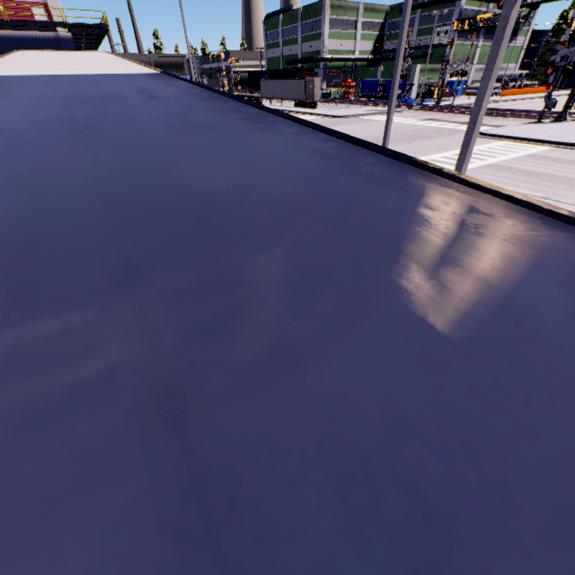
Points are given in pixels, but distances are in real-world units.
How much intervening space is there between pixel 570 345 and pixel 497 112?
133ft

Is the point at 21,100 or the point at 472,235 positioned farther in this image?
the point at 21,100

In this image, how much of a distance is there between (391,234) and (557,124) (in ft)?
108

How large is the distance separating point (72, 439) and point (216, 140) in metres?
1.65

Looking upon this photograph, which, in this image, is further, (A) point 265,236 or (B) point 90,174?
(B) point 90,174

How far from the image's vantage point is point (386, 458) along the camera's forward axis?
0.41 meters

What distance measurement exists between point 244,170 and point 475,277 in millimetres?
1010

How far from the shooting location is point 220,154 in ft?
4.78

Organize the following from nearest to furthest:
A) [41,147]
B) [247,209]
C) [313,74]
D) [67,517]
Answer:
[67,517] → [247,209] → [41,147] → [313,74]

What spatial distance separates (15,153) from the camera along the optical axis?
1401 millimetres

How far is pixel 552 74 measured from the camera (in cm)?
2195

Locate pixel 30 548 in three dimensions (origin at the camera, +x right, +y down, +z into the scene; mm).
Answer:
(-291, 296, 326)

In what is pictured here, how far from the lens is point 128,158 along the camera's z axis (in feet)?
4.53

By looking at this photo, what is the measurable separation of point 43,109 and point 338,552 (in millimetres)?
3223

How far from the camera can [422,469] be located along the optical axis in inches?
15.6

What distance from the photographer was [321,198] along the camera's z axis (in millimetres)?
1082

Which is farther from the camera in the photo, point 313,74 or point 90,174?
point 313,74

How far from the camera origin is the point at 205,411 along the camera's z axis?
0.45 metres

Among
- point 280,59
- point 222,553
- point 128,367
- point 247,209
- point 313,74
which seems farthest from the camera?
point 280,59

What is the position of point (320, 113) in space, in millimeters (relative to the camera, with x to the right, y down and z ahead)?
(3878, -20559, 34000)

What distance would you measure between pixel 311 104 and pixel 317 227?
49.1m

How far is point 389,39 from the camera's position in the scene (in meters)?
60.2

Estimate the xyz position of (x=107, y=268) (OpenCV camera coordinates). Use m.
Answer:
(-0.45, -0.05, 0.72)
